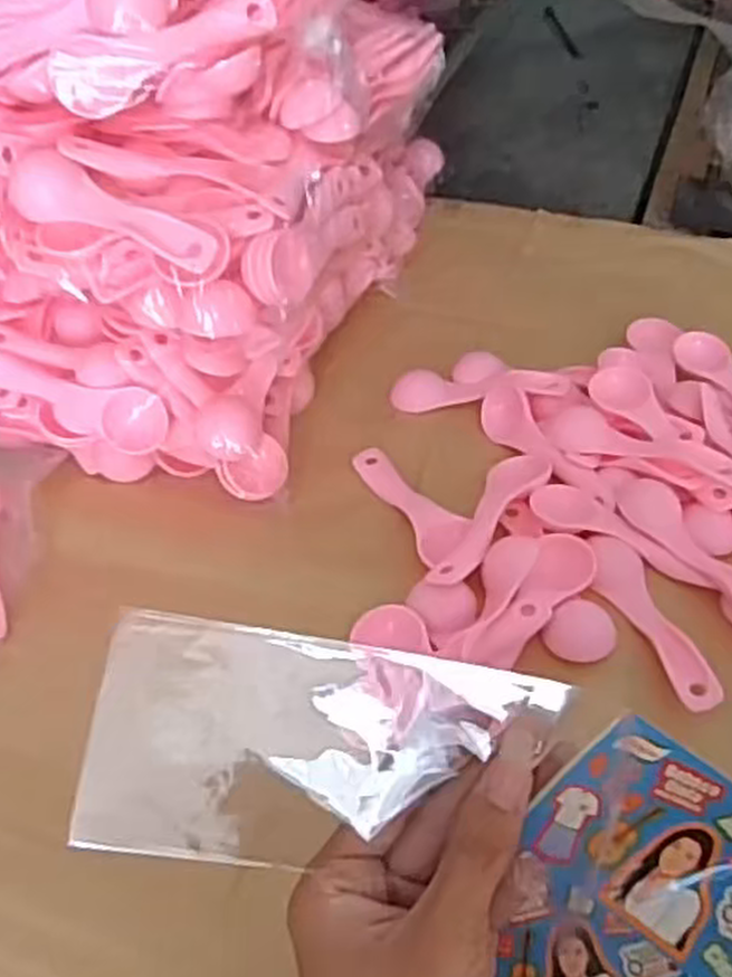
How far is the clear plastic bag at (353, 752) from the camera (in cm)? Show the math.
Opposite edges: (106, 653), (556, 724)
Real size ~ 14.3 cm
Size in pixels = sqrt((556 - 106)**2 + (724 - 653)**2) = 456 px
Focal length ~ 900 px
Distance = focal length * real size / size in pixels = 900 * 14.3 / 456 = 28.2 cm
